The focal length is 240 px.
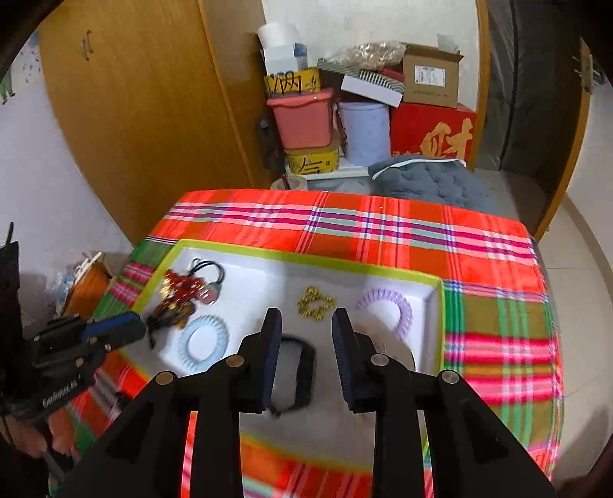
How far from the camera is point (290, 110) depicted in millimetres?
681

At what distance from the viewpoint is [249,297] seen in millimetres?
224

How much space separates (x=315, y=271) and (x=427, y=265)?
4.56 inches

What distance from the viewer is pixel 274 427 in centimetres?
14.3

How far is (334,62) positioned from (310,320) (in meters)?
0.83

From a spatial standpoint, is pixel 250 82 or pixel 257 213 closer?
pixel 257 213

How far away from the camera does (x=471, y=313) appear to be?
6.86 inches

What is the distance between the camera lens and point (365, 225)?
0.27 meters

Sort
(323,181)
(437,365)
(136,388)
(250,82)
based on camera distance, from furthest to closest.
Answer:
(323,181) > (250,82) > (136,388) > (437,365)

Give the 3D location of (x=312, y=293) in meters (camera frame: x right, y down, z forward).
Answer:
(0.007, 0.033, 0.215)

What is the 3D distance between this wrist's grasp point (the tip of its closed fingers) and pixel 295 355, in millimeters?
68

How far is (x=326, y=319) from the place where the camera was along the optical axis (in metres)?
0.20

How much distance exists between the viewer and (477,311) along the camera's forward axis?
174 millimetres

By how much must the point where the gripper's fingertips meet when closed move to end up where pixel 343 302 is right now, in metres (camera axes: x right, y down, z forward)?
(0.033, 0.003, 0.075)

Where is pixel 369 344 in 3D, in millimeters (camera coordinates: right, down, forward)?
(28, 37, 94)

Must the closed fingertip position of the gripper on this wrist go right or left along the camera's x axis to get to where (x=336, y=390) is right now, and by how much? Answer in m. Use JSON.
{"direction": "right", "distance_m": 0.023}

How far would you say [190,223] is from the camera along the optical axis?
0.33m

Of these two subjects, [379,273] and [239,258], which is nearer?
[379,273]

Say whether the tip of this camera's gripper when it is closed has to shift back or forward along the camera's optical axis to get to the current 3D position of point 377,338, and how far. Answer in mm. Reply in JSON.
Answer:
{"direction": "forward", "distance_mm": 48}

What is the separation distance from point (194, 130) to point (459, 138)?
1.00 metres

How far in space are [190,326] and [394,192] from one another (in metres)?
0.64

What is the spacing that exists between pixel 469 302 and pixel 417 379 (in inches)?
6.41

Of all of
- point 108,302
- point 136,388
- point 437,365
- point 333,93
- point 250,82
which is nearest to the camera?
point 437,365

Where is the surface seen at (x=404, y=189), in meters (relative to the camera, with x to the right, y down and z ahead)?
(0.294, -0.200, 0.636)

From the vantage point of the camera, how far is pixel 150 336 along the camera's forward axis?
0.20 metres

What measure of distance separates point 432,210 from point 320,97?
2.032 ft
